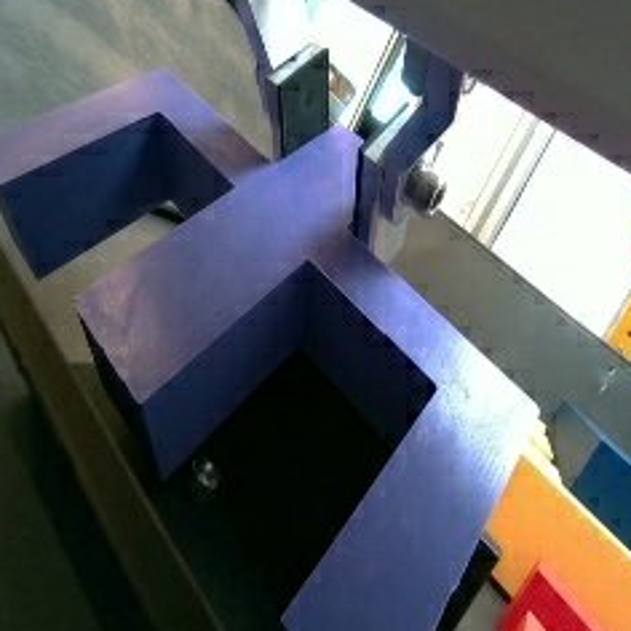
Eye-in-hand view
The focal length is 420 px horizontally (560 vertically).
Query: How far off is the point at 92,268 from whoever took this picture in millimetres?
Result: 198 mm
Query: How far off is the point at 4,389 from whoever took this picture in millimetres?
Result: 117 mm
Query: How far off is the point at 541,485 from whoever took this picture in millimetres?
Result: 216 mm
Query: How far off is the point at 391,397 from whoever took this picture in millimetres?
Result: 159 mm
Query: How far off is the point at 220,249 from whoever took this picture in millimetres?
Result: 157 mm
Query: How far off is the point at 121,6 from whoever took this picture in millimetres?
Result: 303 mm
